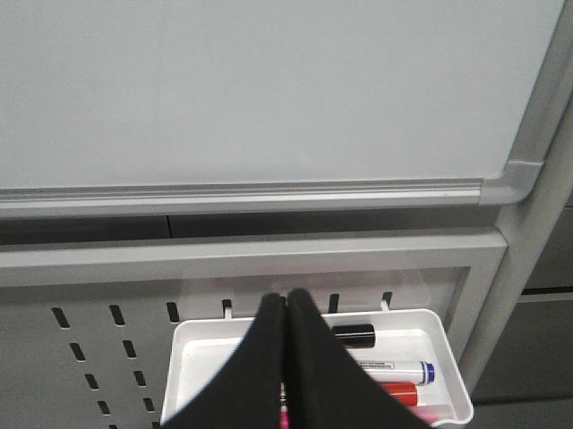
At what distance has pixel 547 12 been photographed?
20.6 cm

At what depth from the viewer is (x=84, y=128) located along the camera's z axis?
0.734 ft

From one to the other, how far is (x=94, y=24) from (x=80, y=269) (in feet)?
0.502

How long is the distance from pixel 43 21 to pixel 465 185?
235 mm

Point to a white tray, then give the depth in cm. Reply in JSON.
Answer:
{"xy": [452, 376], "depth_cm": 30.4}

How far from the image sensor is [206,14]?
0.195 m

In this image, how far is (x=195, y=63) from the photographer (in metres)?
0.207

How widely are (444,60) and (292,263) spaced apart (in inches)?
5.90

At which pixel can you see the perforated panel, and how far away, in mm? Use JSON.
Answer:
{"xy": [99, 349], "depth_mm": 346}

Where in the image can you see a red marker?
(394, 393)

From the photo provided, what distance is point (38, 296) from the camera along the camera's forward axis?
304mm

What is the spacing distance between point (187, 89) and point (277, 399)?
17.7 cm

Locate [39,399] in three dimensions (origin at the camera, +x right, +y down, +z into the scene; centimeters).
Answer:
(-21.6, 16.8, 38.2)

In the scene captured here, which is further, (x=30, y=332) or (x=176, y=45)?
(x=30, y=332)

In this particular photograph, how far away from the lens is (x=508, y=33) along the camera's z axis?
210 mm

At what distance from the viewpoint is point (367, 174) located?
10.00 inches

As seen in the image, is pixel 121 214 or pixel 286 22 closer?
pixel 286 22

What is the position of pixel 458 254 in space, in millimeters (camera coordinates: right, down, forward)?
(113, 33, 295)

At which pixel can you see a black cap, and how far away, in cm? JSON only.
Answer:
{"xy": [355, 335], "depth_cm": 33.2}

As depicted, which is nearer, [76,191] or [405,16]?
[405,16]

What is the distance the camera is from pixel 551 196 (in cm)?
26.5
